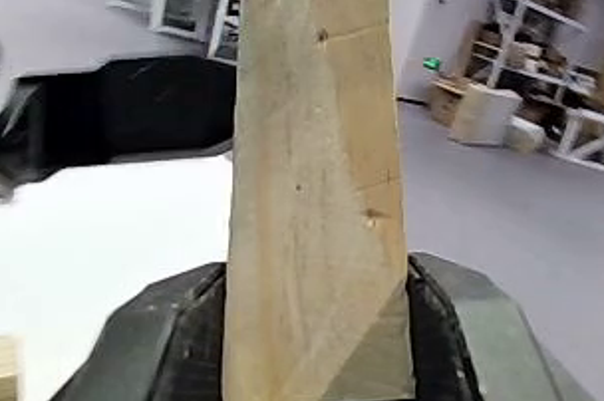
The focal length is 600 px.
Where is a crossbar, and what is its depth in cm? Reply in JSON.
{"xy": [318, 120], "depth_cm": 10.4}
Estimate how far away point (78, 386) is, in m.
0.067
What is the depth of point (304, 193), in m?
0.101
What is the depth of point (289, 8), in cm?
11.0
